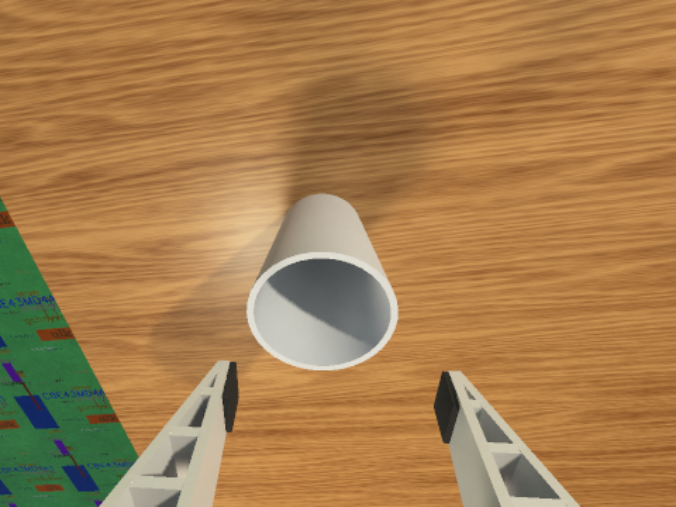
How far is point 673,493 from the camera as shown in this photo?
0.402 m

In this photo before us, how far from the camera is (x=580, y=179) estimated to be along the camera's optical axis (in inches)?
9.90

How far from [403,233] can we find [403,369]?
11.1 cm

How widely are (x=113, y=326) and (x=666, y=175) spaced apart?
34.3 cm

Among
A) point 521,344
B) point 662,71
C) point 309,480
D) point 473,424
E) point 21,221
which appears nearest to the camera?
point 473,424

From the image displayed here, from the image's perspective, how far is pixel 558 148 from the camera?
242mm

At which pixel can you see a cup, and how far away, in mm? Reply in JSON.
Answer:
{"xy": [321, 292], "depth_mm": 247}

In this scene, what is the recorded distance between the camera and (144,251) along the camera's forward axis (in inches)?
10.42

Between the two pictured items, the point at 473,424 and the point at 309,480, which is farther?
the point at 309,480

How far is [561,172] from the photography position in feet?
0.817

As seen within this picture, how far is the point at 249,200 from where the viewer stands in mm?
250

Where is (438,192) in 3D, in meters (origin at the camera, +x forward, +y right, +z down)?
(0.252, 0.054, -0.034)

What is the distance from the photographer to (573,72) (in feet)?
0.731

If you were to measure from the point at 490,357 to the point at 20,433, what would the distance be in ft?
5.043

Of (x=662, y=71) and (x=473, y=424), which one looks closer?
(x=473, y=424)

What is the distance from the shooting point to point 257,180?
9.61 inches

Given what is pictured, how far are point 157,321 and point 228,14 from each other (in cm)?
19.7

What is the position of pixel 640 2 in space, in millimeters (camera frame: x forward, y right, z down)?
(209, 131, -110)
